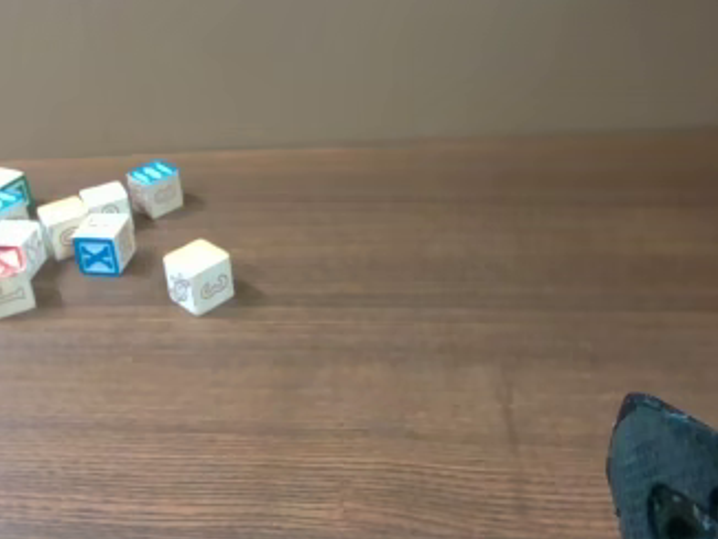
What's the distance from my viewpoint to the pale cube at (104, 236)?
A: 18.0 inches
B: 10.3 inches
A
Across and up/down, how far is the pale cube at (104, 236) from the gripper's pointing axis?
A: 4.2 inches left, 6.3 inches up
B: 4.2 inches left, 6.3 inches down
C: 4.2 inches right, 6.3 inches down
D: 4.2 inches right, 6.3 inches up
B
